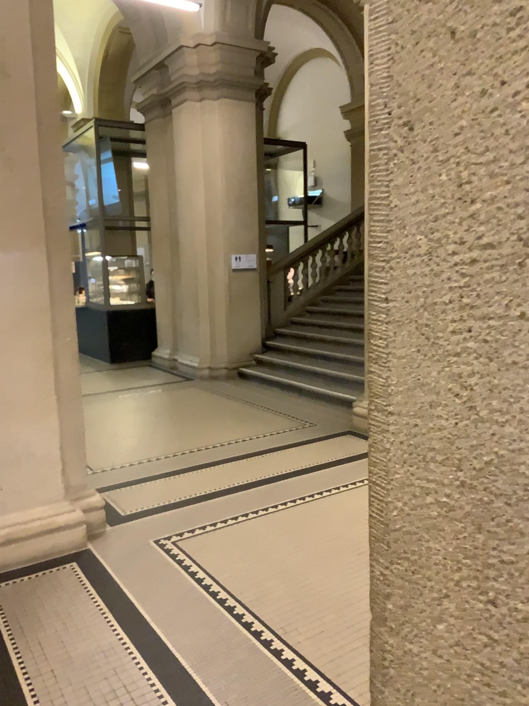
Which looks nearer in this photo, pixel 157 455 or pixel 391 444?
pixel 391 444

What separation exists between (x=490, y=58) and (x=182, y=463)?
471cm

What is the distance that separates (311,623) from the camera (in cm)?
267

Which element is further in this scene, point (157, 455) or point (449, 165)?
point (157, 455)

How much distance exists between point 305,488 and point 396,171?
4099mm

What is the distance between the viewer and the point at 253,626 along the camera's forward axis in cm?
266

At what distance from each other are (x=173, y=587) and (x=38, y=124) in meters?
2.56

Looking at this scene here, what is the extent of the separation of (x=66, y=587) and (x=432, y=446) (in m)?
3.13

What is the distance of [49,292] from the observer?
336 centimetres

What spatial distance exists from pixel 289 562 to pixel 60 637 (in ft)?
3.99

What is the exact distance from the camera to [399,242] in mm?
373

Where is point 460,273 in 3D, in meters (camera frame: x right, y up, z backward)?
(0.11, 0.04, -0.34)

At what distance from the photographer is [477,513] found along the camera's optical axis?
1.13ft

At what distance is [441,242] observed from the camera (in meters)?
0.35

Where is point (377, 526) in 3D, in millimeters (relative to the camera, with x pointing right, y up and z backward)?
(79, -126, -410)

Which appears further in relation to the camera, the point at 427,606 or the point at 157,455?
the point at 157,455

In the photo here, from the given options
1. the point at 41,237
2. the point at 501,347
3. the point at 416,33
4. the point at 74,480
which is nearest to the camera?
the point at 501,347

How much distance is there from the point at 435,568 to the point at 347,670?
2.29 metres

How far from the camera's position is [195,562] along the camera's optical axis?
10.7 feet

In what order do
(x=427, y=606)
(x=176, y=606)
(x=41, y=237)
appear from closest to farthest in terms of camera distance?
(x=427, y=606) < (x=176, y=606) < (x=41, y=237)

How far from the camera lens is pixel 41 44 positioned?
3.27m

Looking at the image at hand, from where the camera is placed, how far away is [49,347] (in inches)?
134

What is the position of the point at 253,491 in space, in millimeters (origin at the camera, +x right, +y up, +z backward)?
(-72, -1056, -4281)
